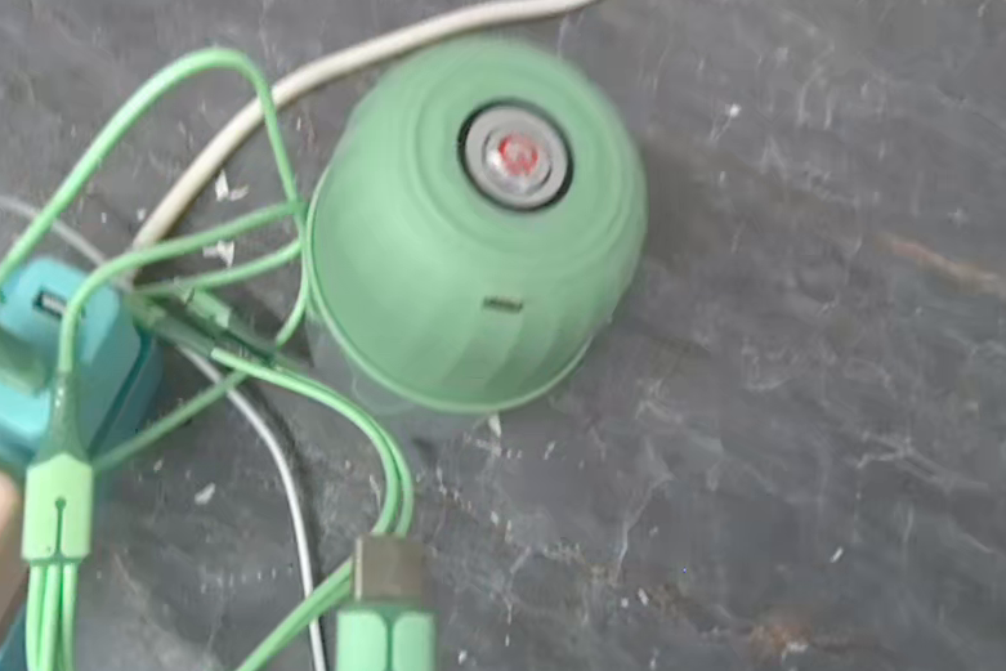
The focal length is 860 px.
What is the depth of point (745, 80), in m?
0.38
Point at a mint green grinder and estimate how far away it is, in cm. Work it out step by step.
Pixel: (481, 200)
Opposite edges: (391, 397), (560, 60)
Size in the image = √((560 − 391)² + (397 − 60)²) = 377 px
Real size ≈ 9.2 cm
Depth = focal length × real size / size in the image = 860 × 9.2 / 377 = 21.0 cm
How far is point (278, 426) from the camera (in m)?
0.29
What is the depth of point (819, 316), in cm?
34.4
